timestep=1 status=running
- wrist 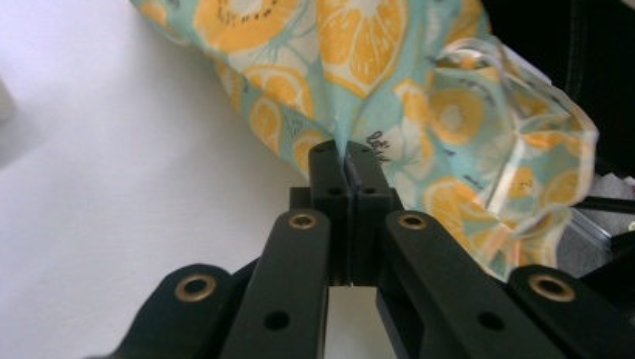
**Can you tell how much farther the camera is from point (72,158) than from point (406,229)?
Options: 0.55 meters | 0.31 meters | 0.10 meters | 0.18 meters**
0.10 meters

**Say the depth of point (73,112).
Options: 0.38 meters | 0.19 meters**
0.19 meters

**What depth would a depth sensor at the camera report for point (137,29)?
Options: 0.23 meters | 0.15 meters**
0.23 meters

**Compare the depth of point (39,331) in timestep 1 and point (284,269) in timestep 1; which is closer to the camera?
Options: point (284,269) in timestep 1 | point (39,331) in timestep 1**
point (284,269) in timestep 1

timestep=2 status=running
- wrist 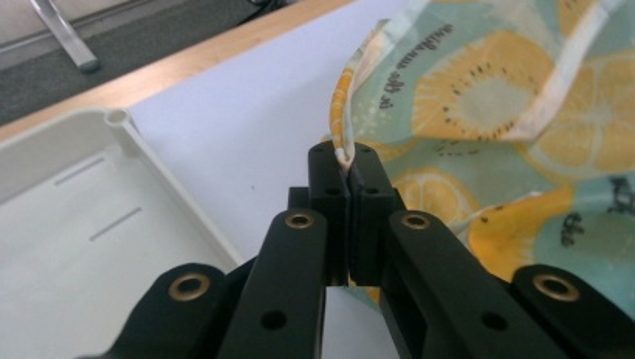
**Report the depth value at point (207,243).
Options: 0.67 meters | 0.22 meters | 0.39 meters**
0.22 meters

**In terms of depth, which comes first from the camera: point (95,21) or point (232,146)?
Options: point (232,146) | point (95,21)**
point (232,146)

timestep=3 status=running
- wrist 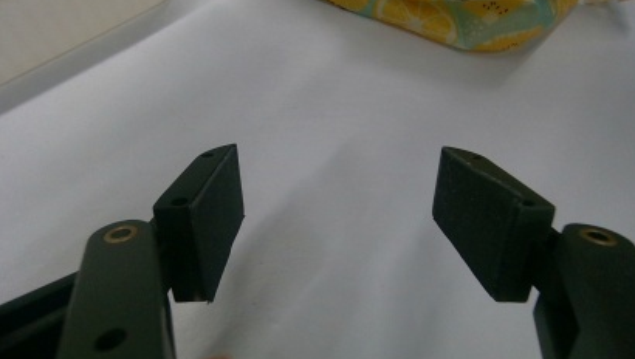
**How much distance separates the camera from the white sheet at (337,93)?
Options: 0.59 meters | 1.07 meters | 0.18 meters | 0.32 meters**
0.18 meters

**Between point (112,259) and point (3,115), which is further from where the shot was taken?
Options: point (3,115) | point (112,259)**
point (3,115)

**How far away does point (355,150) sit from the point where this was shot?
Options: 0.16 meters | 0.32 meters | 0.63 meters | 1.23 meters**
0.16 meters

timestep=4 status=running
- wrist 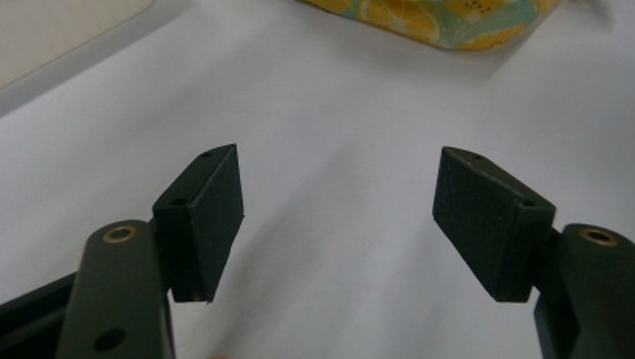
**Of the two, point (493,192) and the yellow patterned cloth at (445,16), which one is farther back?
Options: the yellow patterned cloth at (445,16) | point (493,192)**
the yellow patterned cloth at (445,16)

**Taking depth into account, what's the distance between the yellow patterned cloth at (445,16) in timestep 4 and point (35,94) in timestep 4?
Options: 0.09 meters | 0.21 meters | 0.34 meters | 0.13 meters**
0.21 meters

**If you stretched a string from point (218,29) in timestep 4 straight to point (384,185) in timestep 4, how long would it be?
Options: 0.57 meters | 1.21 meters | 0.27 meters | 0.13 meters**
0.13 meters

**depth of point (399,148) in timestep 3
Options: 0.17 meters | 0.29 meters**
0.17 meters

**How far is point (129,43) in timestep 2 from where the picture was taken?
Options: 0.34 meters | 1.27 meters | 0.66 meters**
1.27 meters

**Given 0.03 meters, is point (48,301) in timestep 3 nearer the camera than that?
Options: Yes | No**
No

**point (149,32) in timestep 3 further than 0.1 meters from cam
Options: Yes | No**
Yes

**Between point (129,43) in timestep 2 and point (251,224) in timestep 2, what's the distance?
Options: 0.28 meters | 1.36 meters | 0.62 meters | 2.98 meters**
1.36 meters

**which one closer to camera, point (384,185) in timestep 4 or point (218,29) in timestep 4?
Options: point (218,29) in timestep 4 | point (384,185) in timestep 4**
point (384,185) in timestep 4

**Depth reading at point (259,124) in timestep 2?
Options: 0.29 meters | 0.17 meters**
0.29 meters

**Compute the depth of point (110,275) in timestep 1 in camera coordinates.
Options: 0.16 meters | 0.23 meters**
0.16 meters

